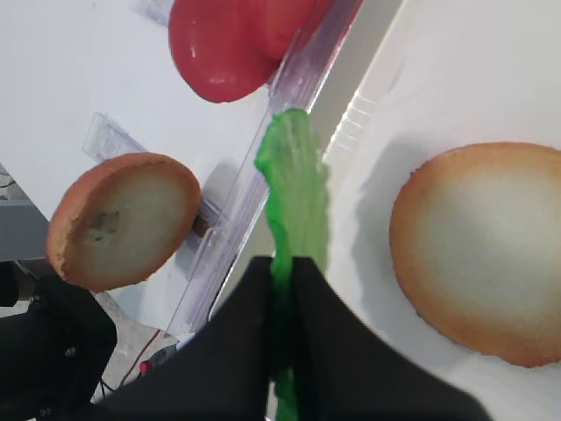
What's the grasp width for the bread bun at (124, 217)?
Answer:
Looks like 0.091 meters.
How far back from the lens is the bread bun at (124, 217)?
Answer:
It's about 0.249 meters away.
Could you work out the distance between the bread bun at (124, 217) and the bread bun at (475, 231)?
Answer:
About 0.186 meters.
